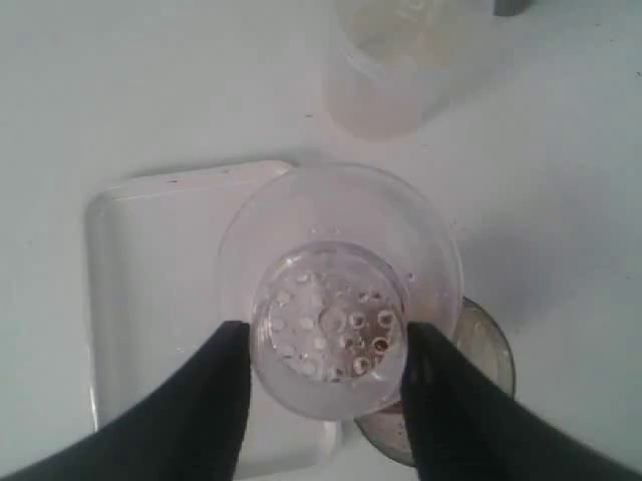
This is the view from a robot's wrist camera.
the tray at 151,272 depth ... 0.394 meters.
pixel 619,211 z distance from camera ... 0.417 meters.
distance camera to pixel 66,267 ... 0.393 meters.
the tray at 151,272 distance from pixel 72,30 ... 0.223 meters.
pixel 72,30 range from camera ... 0.430 meters.
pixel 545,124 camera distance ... 0.429 meters.
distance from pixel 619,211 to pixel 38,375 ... 0.481 meters.
